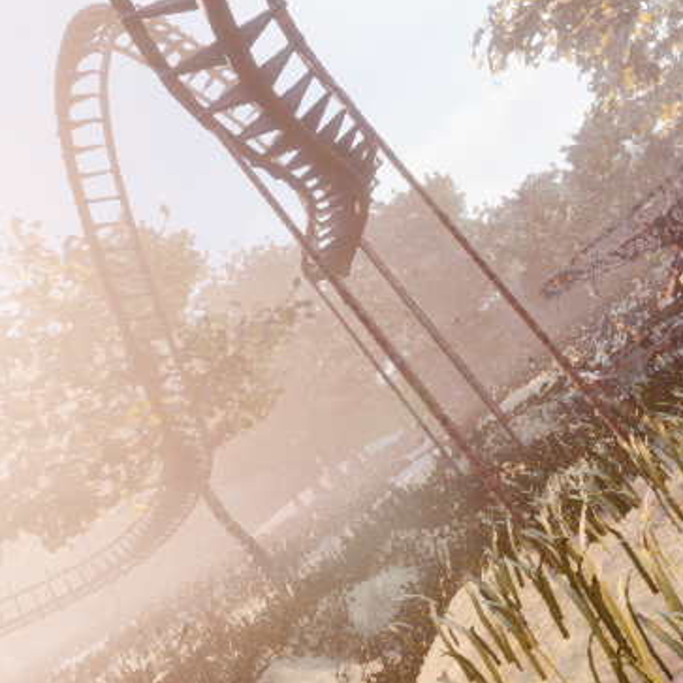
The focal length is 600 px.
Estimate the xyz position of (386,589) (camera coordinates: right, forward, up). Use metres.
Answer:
(1.26, 15.81, -6.23)

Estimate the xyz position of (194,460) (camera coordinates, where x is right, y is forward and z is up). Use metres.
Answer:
(-6.39, 28.96, -5.20)

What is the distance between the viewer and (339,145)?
13097 mm

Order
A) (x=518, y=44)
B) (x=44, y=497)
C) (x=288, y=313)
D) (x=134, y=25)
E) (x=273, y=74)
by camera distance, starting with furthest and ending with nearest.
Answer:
(x=518, y=44) → (x=288, y=313) → (x=44, y=497) → (x=273, y=74) → (x=134, y=25)

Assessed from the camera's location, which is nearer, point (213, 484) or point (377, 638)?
point (377, 638)

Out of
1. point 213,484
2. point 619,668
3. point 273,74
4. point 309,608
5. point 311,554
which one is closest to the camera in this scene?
point 619,668

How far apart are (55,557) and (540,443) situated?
3337 inches

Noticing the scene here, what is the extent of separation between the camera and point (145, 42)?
9.06 metres

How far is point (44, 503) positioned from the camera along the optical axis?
87.1ft

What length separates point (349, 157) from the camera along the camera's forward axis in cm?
1399

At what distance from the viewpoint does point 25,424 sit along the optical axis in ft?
99.7

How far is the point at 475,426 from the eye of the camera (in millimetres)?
35262

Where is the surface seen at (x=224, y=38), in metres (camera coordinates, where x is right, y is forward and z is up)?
(-1.61, 8.54, 4.34)

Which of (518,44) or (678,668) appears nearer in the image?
(678,668)

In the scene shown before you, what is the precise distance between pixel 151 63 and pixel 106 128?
1368 cm

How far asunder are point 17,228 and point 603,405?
102 feet

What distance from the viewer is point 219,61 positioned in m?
9.07

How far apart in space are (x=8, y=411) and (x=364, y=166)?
58.6 feet

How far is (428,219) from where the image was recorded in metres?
77.8

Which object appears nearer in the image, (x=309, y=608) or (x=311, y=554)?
(x=309, y=608)

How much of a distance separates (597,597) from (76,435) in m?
23.7

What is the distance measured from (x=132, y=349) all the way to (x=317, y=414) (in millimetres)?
55870

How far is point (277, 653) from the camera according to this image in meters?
15.3
